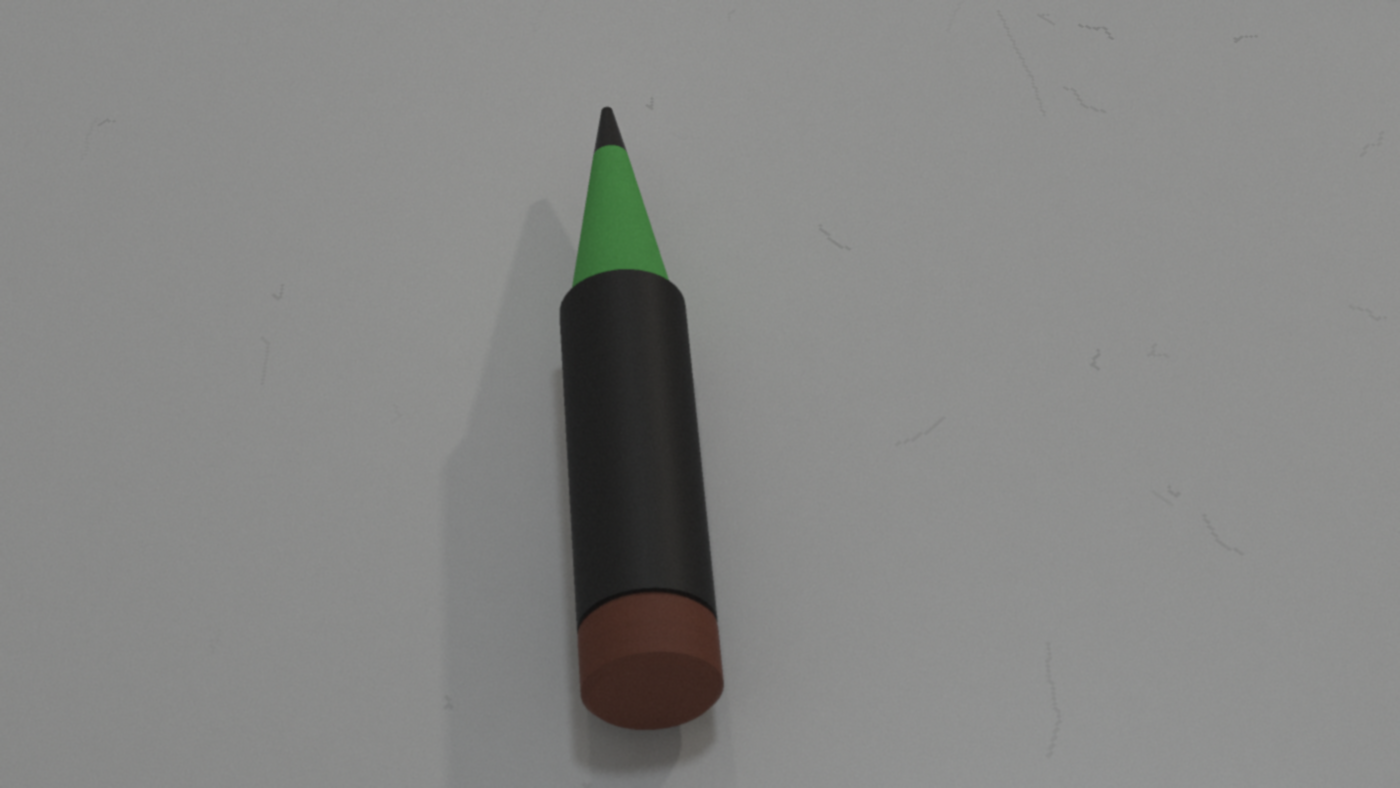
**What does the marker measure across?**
0.7 in.

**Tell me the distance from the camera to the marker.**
11.4 in.

